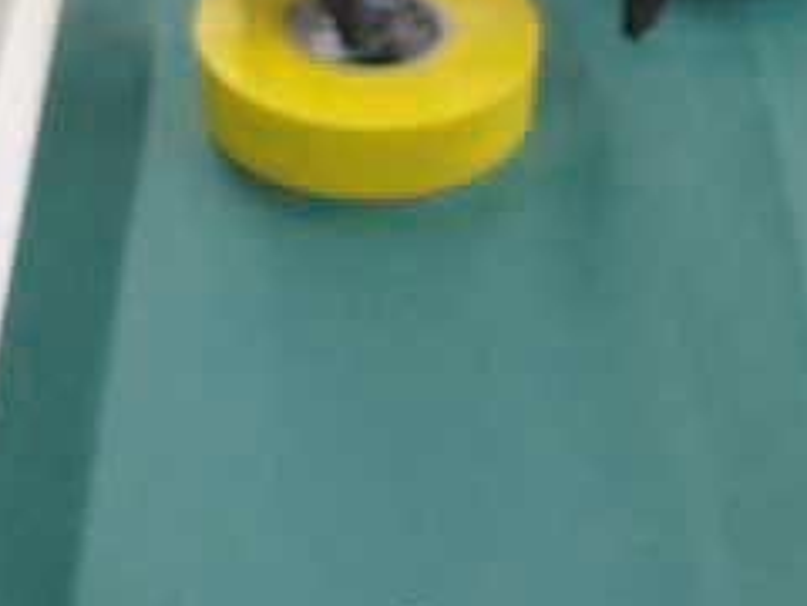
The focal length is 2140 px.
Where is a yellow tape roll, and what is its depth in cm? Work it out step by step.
Pixel: (314, 119)
Opposite edges: (203, 63), (539, 63)
Span in the image = 539 - 203 = 336 px
Physical span ≈ 7.0 cm
Depth = focal length * physical span / span in the image = 2140 * 7.0 / 336 = 44.6 cm
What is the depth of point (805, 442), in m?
0.400
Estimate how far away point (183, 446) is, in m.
0.397
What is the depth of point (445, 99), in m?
0.437
